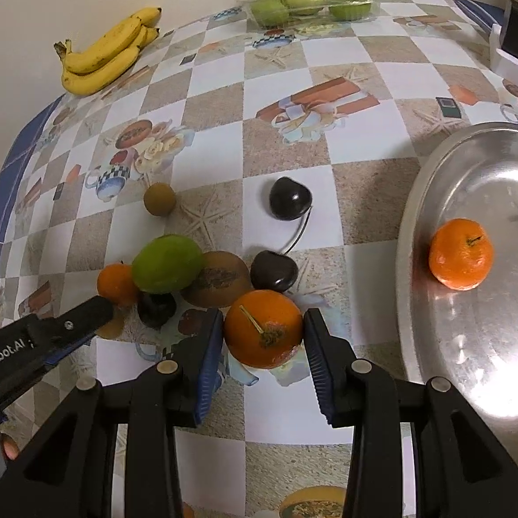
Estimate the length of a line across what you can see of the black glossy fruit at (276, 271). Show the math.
True size ≈ 2.8 cm
Opposite edges: (250, 268), (298, 274)
Size in the image = √((298 - 250)² + (274 - 268)²) = 48 px
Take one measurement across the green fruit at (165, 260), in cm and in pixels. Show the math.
True size ≈ 3.5 cm
Opposite edges: (160, 236), (173, 291)
Size in the image = √((173 - 160)² + (291 - 236)²) = 57 px
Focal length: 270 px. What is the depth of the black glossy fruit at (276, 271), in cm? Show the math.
Distance = focal length · true size / size in the image = 270 · 2.8 / 48 = 15.8 cm
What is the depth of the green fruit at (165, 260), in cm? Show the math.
Distance = focal length · true size / size in the image = 270 · 3.5 / 57 = 16.6 cm
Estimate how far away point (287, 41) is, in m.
0.252
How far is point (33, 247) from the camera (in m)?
0.273
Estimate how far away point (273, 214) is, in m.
0.178
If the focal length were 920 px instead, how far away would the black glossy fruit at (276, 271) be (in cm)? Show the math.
Distance = focal length · true size / size in the image = 920 · 2.8 / 48 = 53.7 cm
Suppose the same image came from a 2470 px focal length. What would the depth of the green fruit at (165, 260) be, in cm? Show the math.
Distance = focal length · true size / size in the image = 2470 · 3.5 / 57 = 151.7 cm
